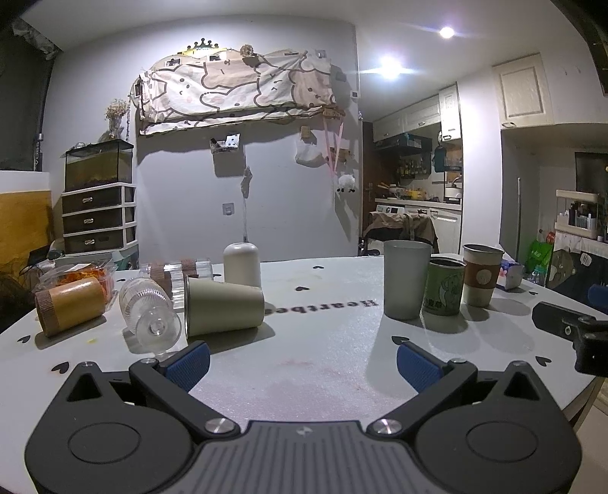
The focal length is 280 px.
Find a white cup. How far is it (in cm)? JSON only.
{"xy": [242, 263], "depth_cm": 43.7}
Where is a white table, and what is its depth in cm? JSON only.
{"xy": [304, 364], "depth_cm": 30.0}
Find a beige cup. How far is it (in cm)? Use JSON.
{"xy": [224, 311], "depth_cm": 34.2}
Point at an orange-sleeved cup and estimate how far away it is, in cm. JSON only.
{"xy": [70, 306], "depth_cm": 32.7}
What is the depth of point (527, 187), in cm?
150.2
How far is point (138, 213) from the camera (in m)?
1.168
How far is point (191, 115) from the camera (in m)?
1.067
